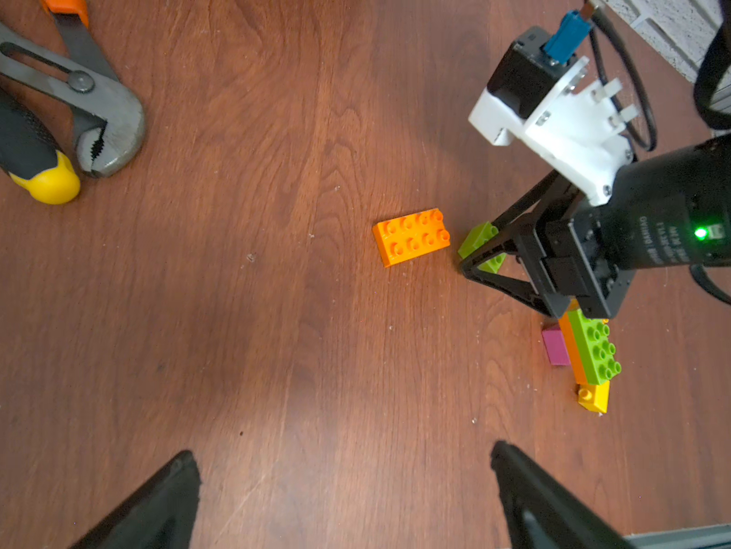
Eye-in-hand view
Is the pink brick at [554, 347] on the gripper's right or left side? Right, no doubt.
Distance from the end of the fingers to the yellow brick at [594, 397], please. 31.8 centimetres in a straight line.
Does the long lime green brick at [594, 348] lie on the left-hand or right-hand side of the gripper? Pretty sure it's right.
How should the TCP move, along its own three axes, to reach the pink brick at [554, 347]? In the gripper's frame, the offset from the fingertips to the pink brick at [554, 347] is 19.9 centimetres right, 9.9 centimetres down and 17.7 centimetres forward.
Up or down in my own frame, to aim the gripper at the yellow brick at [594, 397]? To aim directly at the yellow brick at [594, 397], the end effector must shift, in its own frame, down.
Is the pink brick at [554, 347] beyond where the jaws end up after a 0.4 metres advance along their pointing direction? No.
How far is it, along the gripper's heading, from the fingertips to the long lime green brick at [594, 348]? Roughly 16.8 centimetres.
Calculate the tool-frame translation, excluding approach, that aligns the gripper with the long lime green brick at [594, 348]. Move the gripper 22.9 centimetres right and 9.4 centimetres down.
